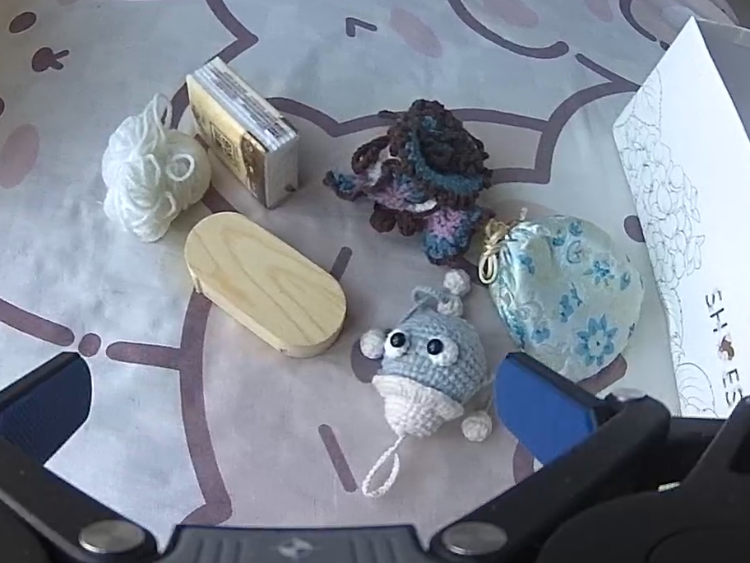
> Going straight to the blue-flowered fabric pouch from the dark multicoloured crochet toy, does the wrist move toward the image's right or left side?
right
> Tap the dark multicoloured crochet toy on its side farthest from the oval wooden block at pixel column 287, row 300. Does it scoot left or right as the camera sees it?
left
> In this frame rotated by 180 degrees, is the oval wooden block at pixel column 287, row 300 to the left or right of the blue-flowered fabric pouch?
right
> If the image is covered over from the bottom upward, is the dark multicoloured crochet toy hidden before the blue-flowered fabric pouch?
no
